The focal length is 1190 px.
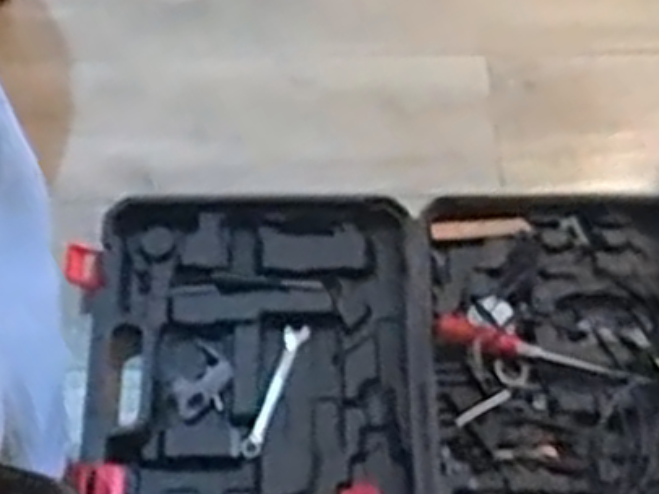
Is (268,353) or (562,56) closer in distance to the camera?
(268,353)

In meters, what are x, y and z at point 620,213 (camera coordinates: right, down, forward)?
(0.320, -0.037, 1.299)

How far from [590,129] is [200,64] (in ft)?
1.551

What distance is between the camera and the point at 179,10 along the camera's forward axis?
1505mm

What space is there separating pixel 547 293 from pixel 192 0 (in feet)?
1.975

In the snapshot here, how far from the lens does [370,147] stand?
136.3cm

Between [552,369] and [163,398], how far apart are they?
393mm

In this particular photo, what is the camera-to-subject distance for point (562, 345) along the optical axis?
47.92 inches

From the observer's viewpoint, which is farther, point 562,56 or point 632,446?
point 562,56

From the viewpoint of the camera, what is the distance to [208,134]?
1.382m

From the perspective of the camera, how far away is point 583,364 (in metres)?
1.202

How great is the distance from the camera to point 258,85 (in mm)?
1438

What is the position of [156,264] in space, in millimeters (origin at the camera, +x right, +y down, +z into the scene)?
(-183, 18, 1269)

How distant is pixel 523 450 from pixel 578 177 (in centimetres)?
31.7

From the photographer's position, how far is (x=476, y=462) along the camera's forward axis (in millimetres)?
1173

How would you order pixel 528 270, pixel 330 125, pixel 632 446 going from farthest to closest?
1. pixel 330 125
2. pixel 528 270
3. pixel 632 446

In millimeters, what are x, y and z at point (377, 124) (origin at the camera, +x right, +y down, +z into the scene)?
(56, -142, 1384)

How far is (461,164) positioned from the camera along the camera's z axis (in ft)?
4.373

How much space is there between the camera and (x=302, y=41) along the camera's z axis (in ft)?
4.865

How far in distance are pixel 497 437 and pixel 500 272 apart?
0.180m

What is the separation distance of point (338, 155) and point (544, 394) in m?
0.367

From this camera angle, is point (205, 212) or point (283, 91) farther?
point (283, 91)

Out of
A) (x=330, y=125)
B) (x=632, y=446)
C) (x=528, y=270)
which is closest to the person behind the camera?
(x=632, y=446)
